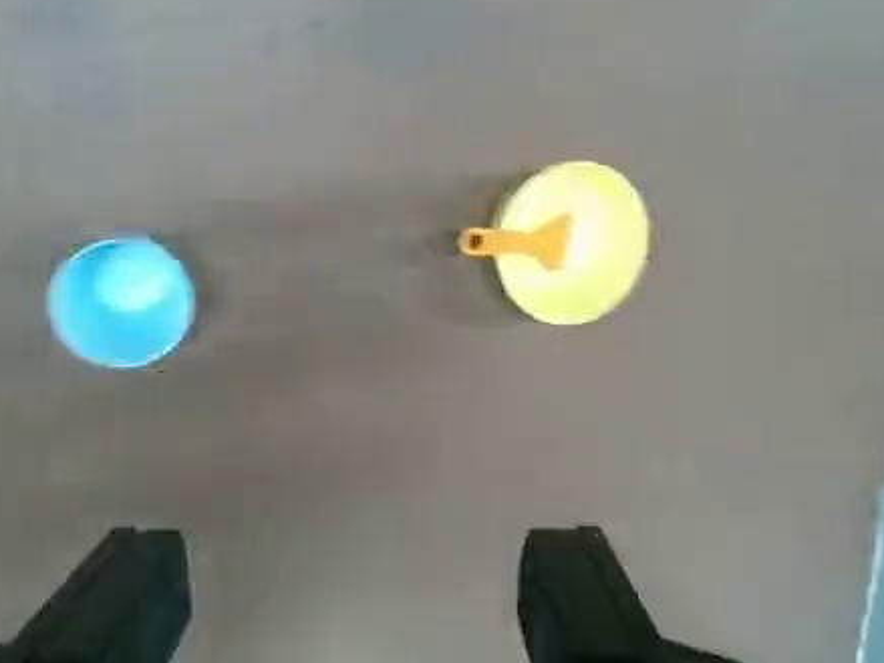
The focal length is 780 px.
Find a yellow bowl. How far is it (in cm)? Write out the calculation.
Location: (576, 293)
Edges: (572, 162), (572, 323)
Span in pixels = 323 - 162 = 161 px
Physical span ≈ 11.8 cm
Distance from the camera = focal length × physical span / span in pixels = 780 × 11.8 / 161 = 57.2 cm
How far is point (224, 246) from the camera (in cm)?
53.4
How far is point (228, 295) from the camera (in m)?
0.544
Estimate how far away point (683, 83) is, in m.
0.600
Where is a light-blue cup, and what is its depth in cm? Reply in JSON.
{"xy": [119, 297], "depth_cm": 51.6}
